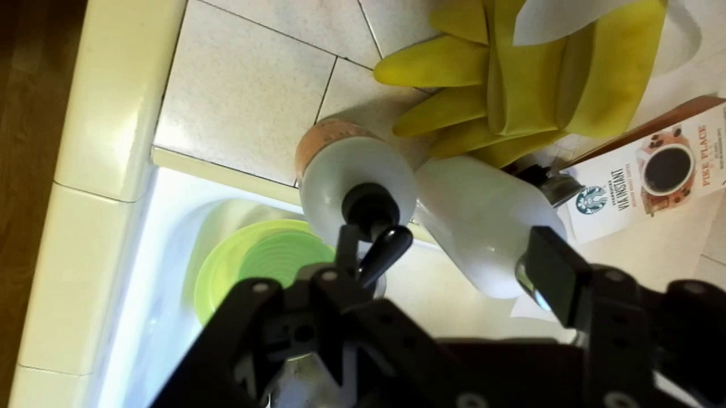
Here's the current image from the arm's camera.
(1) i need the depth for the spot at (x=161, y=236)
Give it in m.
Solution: 0.352 m
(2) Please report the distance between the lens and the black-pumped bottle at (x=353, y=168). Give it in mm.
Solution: 219 mm
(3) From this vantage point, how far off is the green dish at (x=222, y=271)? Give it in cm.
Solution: 46.9 cm
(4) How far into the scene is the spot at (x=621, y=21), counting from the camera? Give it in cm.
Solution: 30.6 cm
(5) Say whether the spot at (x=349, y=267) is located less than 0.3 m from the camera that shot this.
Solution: yes
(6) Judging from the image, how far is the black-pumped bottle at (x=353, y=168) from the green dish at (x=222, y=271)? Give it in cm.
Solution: 31.0 cm
